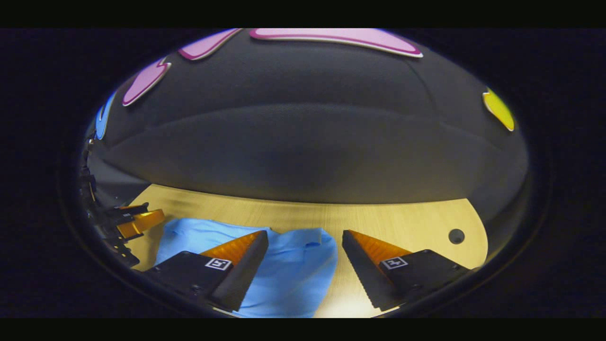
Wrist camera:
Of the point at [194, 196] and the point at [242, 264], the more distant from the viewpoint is the point at [194, 196].
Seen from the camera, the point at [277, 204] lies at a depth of 0.332 metres.
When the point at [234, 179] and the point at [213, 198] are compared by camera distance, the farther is the point at [213, 198].
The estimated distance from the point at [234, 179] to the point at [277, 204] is 0.118 metres.
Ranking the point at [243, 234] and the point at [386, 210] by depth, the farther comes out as the point at [386, 210].
